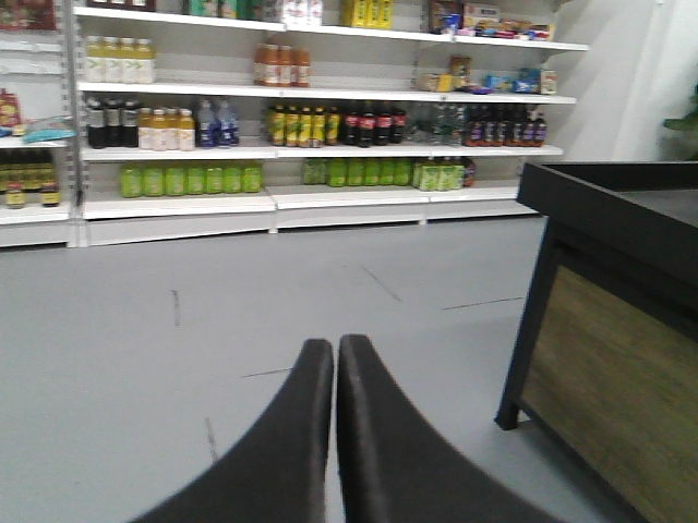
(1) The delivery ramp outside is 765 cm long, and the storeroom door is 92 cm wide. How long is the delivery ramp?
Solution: The delivery ramp is 765 cm long.
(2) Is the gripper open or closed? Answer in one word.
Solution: Closed
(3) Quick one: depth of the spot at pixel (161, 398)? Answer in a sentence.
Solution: It's roughly 1.52 metres from the lens.
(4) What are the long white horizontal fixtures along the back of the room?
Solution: Store shelves
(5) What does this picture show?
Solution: A store-like room with a pale floor, white shelves of bottles and packaged goods, a dark-topped stand with wood-look sides on the right, and dark gripper fingers in front.
